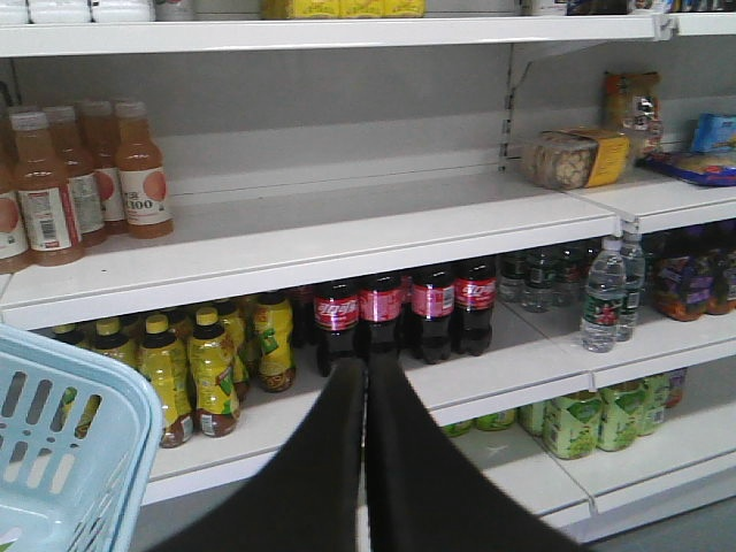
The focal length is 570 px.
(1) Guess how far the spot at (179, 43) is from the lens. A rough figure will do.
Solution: The depth is 24 in.
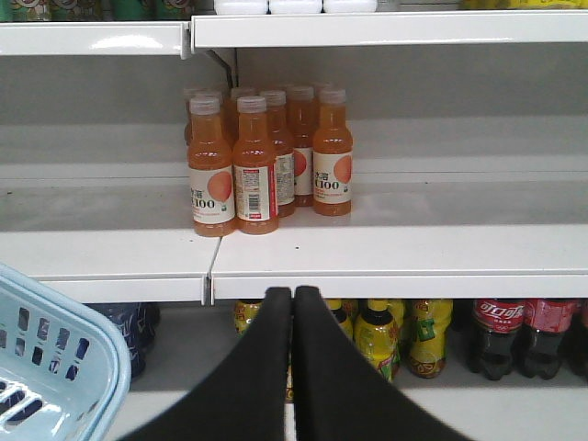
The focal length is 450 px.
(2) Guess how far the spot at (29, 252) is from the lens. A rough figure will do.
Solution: The depth is 25 in.
